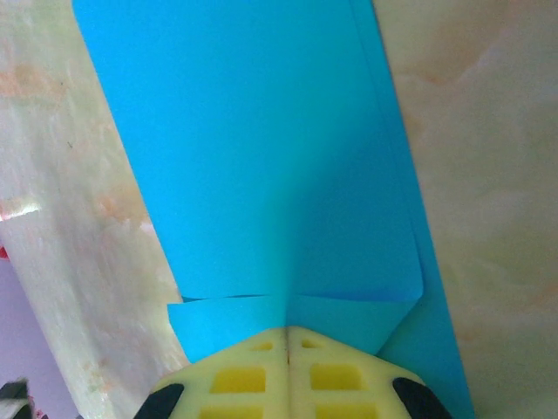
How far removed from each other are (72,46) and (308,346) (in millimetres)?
140

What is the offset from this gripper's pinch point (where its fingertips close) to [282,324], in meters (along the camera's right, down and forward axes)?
(-0.002, -0.004, 0.003)

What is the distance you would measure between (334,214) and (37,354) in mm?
709

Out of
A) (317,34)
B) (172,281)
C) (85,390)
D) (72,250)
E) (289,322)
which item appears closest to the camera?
(317,34)

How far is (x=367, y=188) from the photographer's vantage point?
0.212 ft

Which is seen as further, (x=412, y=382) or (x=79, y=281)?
(x=79, y=281)

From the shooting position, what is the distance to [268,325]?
101mm

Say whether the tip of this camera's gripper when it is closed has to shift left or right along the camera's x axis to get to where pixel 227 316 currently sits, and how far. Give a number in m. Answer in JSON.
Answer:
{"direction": "left", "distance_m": 0.020}

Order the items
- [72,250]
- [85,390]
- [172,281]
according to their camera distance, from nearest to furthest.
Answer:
[172,281]
[72,250]
[85,390]

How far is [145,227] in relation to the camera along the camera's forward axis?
5.44 inches

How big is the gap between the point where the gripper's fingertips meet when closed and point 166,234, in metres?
0.062

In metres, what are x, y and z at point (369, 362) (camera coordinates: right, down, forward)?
(0.018, 0.031, 0.070)

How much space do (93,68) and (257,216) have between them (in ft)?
0.297

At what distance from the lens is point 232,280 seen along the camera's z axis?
4.19 inches

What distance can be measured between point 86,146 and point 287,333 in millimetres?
128

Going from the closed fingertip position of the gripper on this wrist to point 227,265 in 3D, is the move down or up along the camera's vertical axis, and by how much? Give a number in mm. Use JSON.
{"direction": "up", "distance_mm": 19}

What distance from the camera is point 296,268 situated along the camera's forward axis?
86 millimetres

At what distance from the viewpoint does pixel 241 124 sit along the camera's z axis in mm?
82

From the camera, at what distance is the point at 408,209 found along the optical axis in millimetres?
60

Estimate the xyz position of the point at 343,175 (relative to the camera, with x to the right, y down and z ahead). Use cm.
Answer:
(1.2, -0.7, 6.8)

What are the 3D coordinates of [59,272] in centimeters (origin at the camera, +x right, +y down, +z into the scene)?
(-18.9, 5.3, 28.6)

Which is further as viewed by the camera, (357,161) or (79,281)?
(79,281)

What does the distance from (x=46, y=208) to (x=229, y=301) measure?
20.7cm

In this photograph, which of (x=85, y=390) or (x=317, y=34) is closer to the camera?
(x=317, y=34)

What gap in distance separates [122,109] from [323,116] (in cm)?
8.5

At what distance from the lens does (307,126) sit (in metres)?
0.070

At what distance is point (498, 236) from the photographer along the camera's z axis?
52 mm
